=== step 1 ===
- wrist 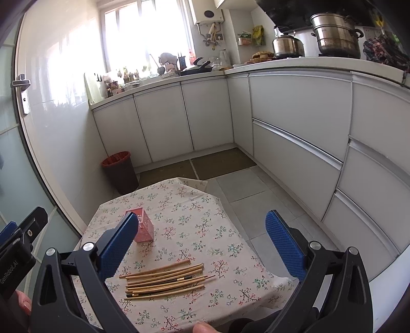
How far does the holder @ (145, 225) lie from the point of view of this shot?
45.7cm.
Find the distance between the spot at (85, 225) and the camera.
58.6cm.
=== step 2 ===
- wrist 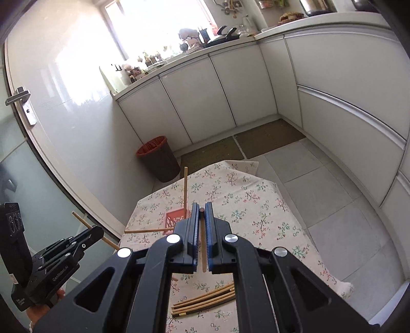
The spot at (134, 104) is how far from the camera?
111.4cm.
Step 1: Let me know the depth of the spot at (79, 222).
54.5cm.
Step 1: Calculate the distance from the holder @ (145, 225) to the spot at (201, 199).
26.4cm.
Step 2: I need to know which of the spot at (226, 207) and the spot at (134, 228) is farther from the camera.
The spot at (134, 228).
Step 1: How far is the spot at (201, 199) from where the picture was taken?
64.3cm.
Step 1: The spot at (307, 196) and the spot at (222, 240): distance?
52.6cm.
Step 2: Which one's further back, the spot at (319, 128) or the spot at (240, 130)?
The spot at (240, 130).
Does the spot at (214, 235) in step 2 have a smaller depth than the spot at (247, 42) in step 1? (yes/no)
Yes.
